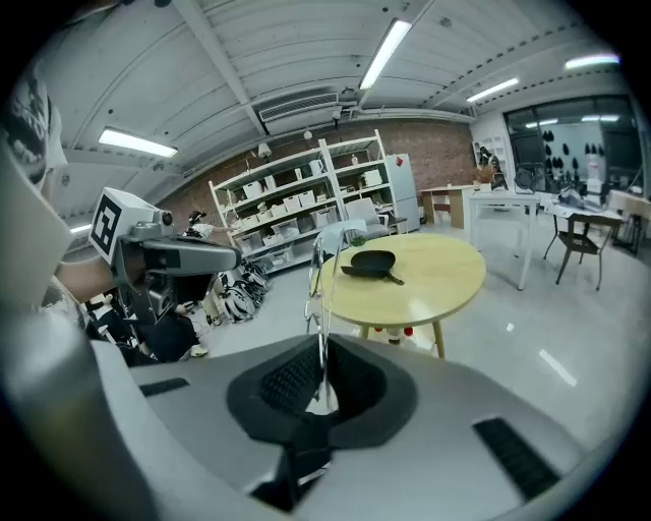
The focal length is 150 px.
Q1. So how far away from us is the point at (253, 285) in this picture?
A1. 200.6 cm

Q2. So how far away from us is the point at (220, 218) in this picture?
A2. 280.5 cm

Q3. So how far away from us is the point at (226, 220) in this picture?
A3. 241.3 cm

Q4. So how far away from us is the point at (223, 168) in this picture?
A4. 251.0 cm

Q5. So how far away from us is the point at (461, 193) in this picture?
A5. 194.7 cm

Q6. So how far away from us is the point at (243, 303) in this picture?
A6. 164.0 cm

